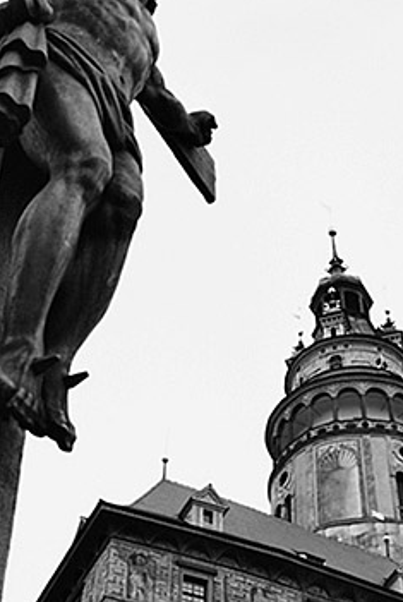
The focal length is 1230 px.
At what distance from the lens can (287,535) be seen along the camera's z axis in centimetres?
3934

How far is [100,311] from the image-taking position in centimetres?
285

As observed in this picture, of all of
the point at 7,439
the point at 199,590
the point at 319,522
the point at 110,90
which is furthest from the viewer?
the point at 319,522

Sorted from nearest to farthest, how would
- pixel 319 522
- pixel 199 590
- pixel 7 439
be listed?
1. pixel 7 439
2. pixel 199 590
3. pixel 319 522

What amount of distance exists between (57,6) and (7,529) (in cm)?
142

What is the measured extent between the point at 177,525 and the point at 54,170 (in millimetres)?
30053

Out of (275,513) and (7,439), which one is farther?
(275,513)

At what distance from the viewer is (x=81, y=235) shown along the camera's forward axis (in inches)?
114

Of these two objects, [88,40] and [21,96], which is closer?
[21,96]

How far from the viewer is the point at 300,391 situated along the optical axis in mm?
50479

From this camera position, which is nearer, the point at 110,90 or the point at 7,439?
the point at 7,439

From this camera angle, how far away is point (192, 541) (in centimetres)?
3240

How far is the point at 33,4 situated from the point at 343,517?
143ft

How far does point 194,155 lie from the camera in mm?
3784

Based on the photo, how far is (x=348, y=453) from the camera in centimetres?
4683

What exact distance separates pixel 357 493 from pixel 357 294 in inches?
629

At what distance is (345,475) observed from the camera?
46.2m

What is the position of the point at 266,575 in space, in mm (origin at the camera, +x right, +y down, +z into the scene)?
(1778, 7492, 33134)

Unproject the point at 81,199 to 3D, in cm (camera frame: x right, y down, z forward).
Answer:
(-27, -22, 276)

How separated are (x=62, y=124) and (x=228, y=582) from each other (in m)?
30.6

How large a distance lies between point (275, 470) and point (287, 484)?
132cm

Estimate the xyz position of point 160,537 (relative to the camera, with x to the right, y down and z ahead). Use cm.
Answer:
(-109, 624, 3208)

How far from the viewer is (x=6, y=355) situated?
2.52 meters
